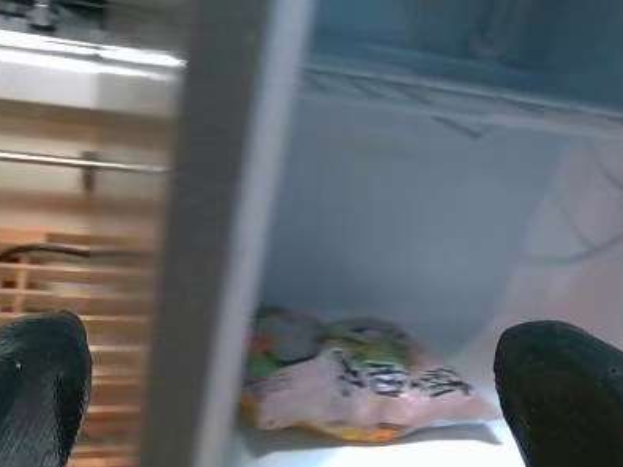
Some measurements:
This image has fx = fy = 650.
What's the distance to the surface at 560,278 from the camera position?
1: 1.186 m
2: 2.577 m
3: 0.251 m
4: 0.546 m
4
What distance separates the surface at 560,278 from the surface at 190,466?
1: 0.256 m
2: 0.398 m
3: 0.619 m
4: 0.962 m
2
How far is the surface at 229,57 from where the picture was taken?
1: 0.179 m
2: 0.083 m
1
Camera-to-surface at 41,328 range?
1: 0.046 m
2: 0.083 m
2
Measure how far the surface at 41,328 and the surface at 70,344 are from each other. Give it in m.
0.005 m
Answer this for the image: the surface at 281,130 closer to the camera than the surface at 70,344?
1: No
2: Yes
1
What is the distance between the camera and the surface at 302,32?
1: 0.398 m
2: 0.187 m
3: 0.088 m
2
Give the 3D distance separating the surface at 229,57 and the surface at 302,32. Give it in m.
0.023 m
